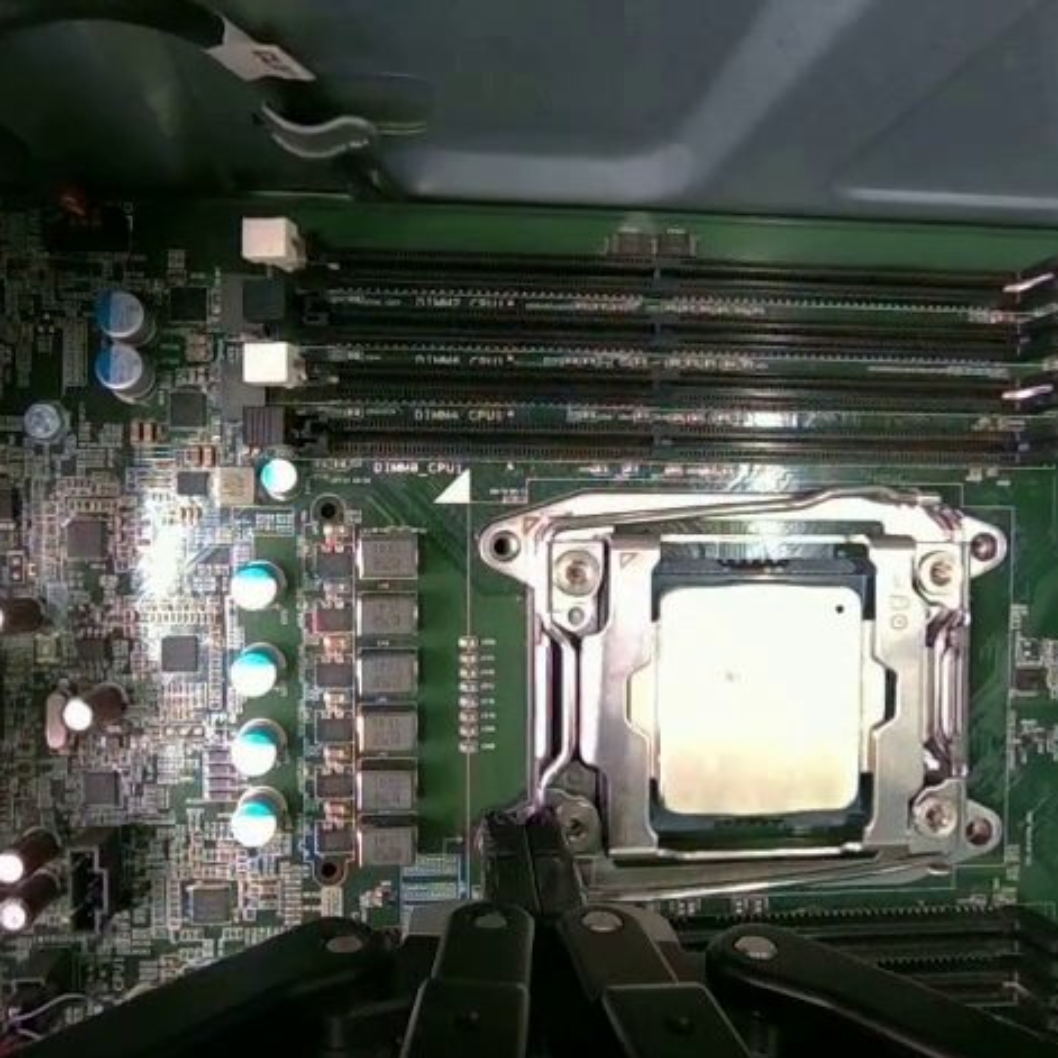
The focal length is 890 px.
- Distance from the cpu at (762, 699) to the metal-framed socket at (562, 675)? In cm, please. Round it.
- 4 centimetres
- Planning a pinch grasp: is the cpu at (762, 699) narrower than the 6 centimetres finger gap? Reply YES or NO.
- YES
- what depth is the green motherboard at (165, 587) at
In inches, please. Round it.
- 6 inches
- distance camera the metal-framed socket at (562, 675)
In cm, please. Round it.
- 17 centimetres
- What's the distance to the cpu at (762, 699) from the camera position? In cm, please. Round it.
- 17 centimetres
